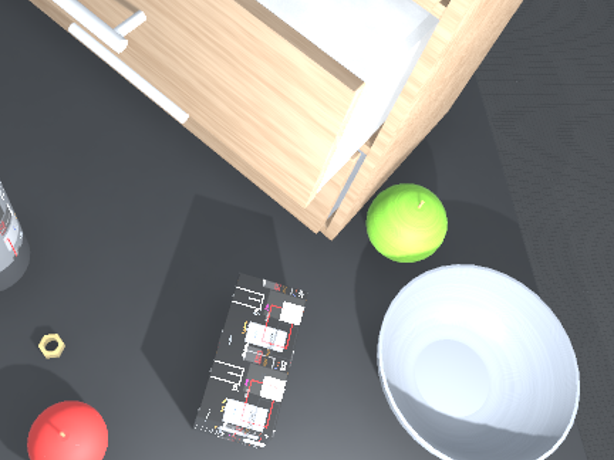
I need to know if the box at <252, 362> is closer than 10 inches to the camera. nope
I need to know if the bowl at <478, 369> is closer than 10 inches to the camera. nope
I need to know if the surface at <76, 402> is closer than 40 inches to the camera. yep
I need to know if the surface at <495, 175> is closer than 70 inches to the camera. yep
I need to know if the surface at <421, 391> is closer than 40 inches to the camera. yep
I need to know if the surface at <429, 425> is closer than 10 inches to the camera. nope
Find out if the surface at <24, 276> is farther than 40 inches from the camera nope
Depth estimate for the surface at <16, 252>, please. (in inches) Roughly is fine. 23 inches
